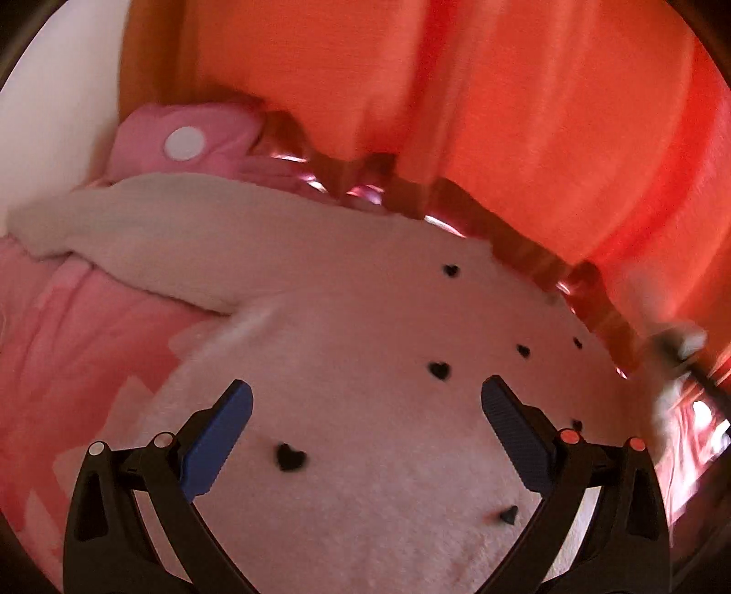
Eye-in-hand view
the surface at (487, 513) z-depth ... 144 millimetres
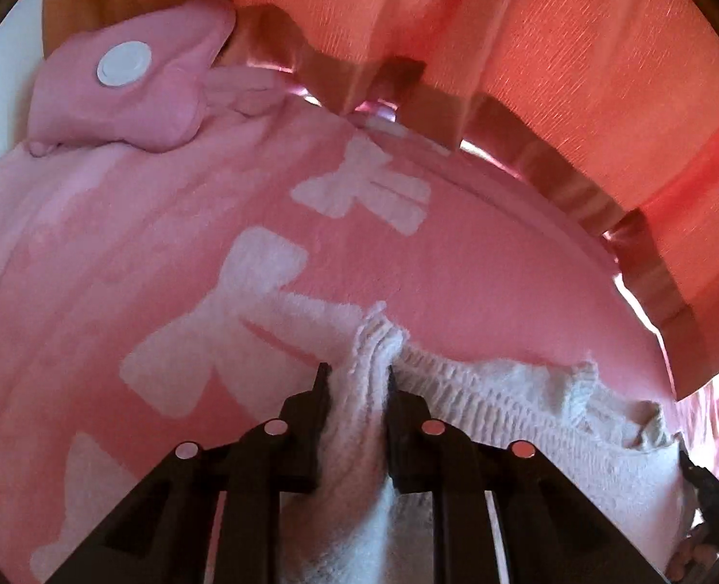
the surface at (473, 313) z-depth ... 178 millimetres
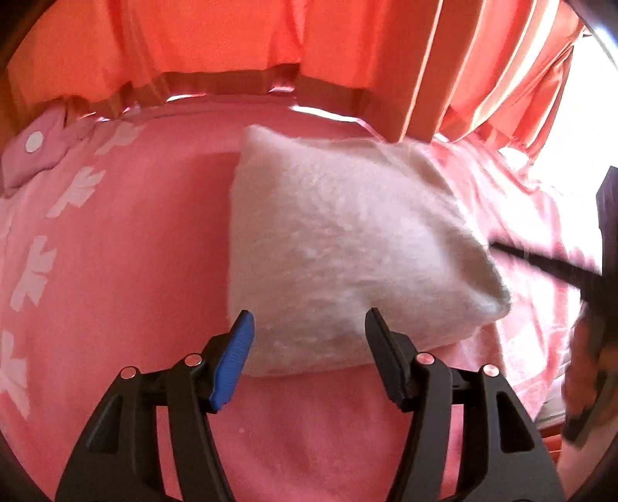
the surface at (275, 180) z-depth ... 180 millimetres
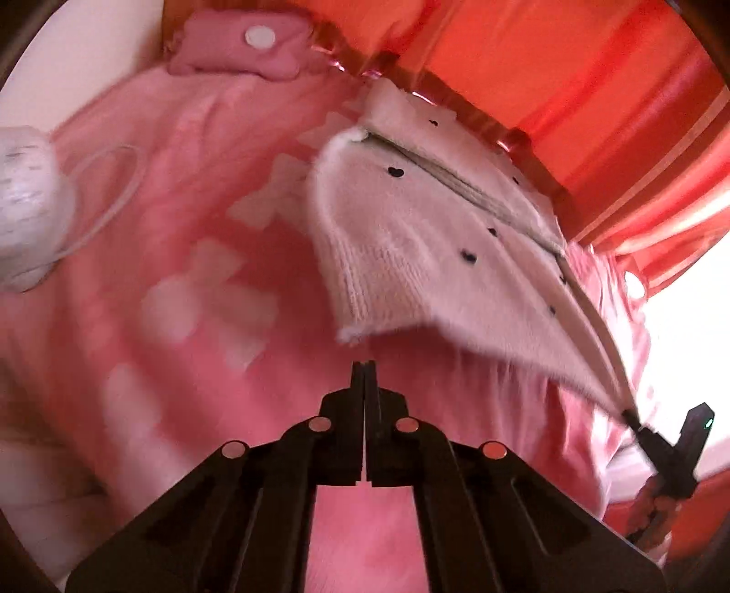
the surface at (242, 447) z-depth ... 66 millimetres
